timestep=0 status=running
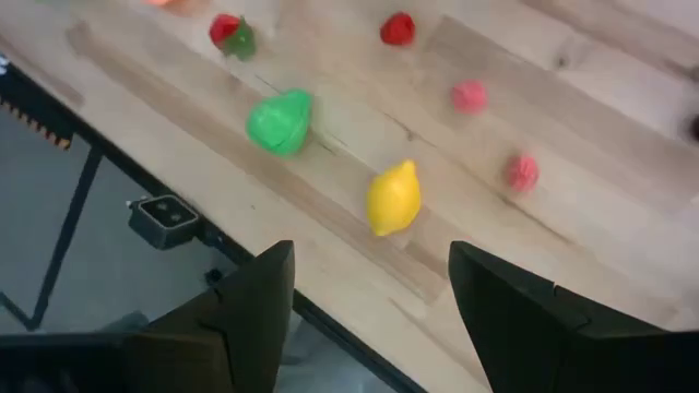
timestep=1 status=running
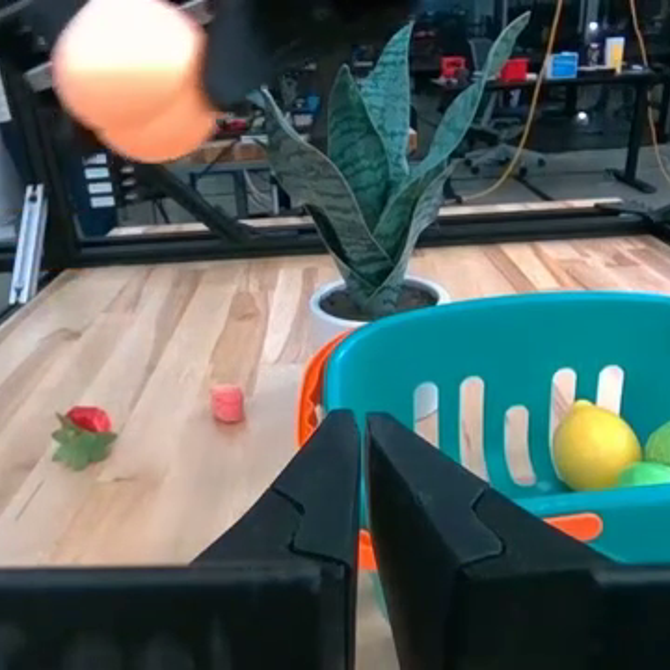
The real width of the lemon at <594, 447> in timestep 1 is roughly 3.8 centimeters.
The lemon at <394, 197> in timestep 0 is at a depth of 27.5 centimeters.
